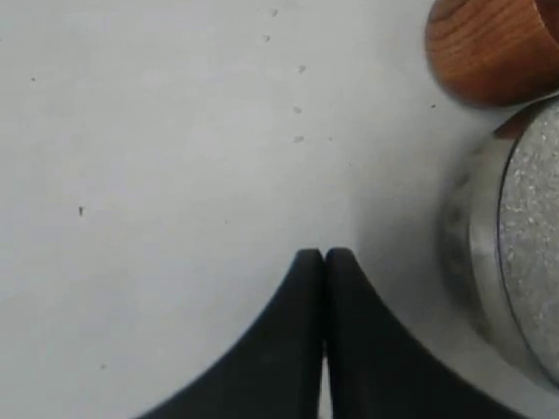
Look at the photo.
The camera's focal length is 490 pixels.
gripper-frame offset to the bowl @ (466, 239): Right by 6.1 centimetres, down by 3.6 centimetres and forward by 8.4 centimetres.
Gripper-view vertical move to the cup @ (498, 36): Up.
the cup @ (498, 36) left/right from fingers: Right by 7.8 centimetres.
